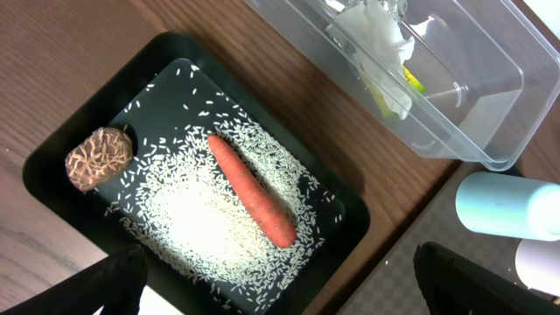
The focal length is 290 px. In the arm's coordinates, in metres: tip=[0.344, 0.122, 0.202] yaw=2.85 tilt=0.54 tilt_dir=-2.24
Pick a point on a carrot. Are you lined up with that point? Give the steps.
Carrot: at (265, 211)
Going straight down, the gripper lands at: (239, 199)
Gap right in the image ≈ 0.025 m
Gap up in the image ≈ -0.011 m
Image right, in the arm's axes = (cos(yaw), sin(yaw)) = (cos(2.85), sin(2.85)) = (-0.958, 0.287)
Image up, in the arm's axes = (-sin(yaw), cos(yaw)) = (-0.287, -0.958)
Move = gap right × image right + gap up × image up = 0.025 × (-0.958, 0.287) + (-0.011) × (-0.287, -0.958) = (-0.021, 0.018) m
Goal = tip + move = (0.344, 0.122) + (-0.021, 0.018) = (0.323, 0.140) m
Length of the move = √((-0.021)² + 0.018²) = 0.028 m
Lined up (within 0.02 m)? 0.028 ≥ 0.02, so no
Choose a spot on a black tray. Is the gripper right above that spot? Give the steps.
Black tray: at (73, 205)
Going straight down, the gripper lands at: (239, 199)
Gap right in the image ≈ -0.154 m
Gap up in the image ≈ -0.005 m
Image right, in the arm's axes = (cos(yaw), sin(yaw)) = (cos(2.85), sin(2.85)) = (-0.958, 0.287)
Image up, in the arm's axes = (-sin(yaw), cos(yaw)) = (-0.287, -0.958)
Move = gap right × image right + gap up × image up = -0.154 × (-0.958, 0.287) + (-0.005) × (-0.287, -0.958) = (0.149, -0.039) m
Goal = tip + move = (0.344, 0.122) + (0.149, -0.039) = (0.493, 0.083) m
Length of the move = √(0.149² + (-0.039)²) = 0.154 m
Lined up (within 0.02 m)? 0.154 ≥ 0.02, so no
